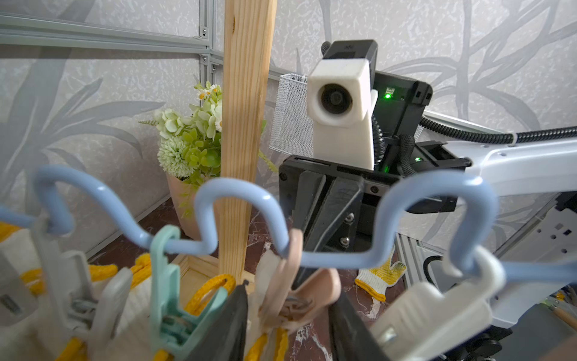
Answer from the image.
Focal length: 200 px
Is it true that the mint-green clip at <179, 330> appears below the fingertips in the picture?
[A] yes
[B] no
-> A
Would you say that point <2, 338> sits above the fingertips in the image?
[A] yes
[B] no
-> B
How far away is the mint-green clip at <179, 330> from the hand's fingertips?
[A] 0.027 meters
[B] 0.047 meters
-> B
